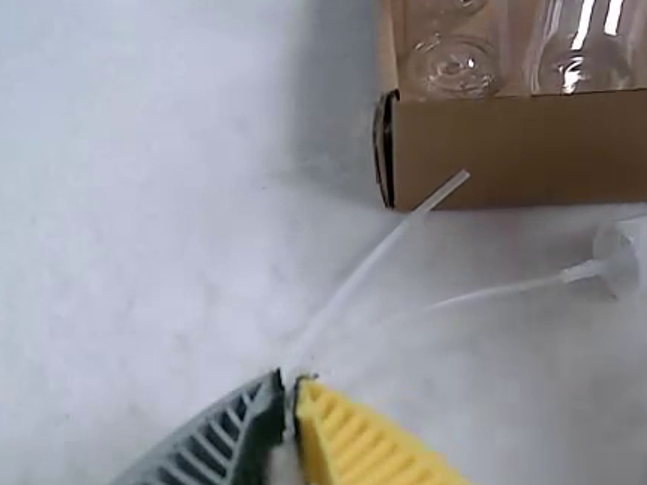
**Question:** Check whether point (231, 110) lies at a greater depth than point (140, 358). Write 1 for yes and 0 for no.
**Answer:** 1

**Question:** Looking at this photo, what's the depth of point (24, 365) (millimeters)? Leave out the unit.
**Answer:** 225

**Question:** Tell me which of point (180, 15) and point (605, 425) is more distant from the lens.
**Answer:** point (180, 15)

